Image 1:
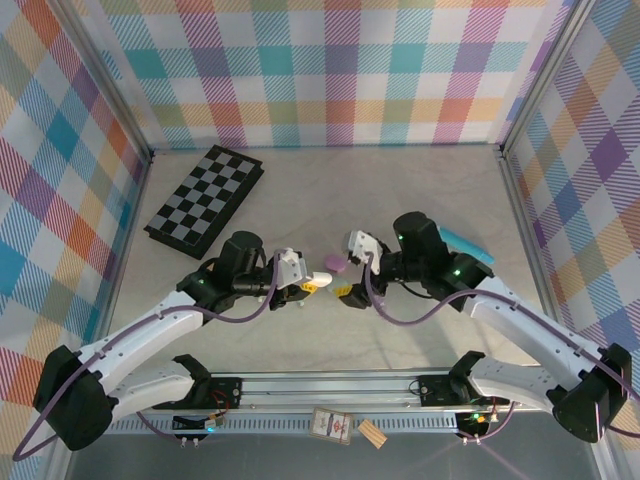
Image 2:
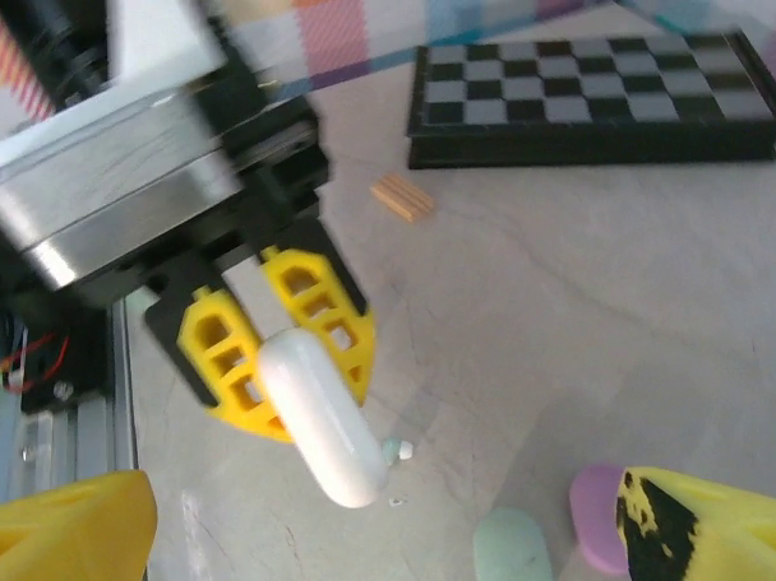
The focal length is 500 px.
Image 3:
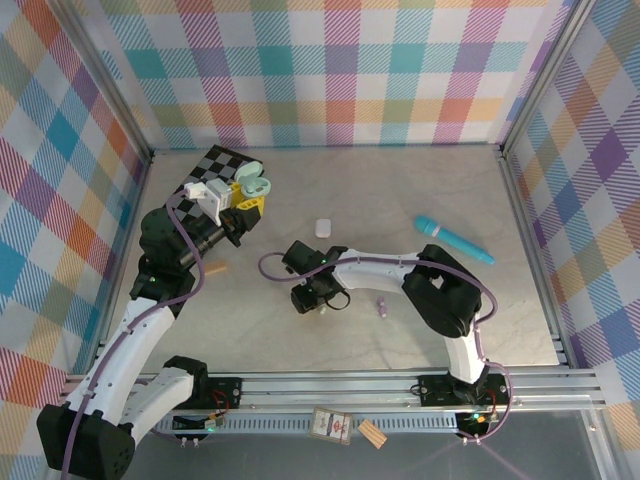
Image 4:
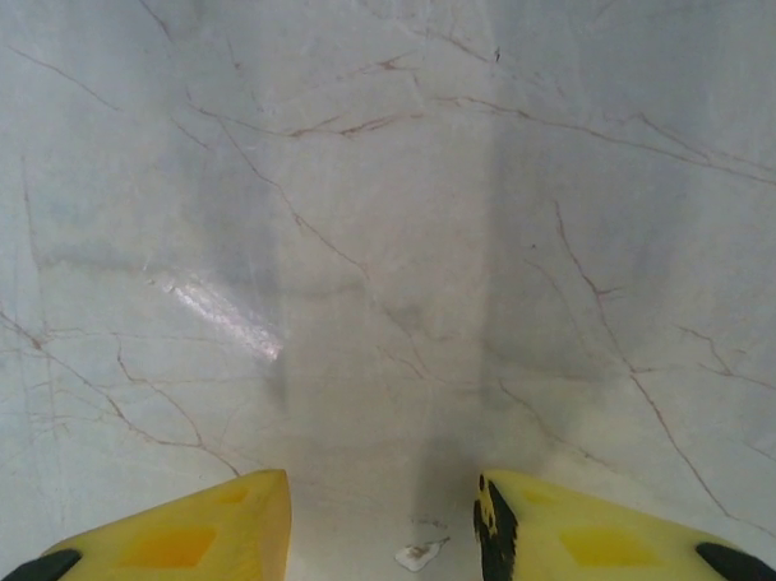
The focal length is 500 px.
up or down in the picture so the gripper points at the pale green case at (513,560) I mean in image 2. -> down
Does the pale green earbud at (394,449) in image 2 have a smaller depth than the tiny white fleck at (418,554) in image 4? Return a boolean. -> false
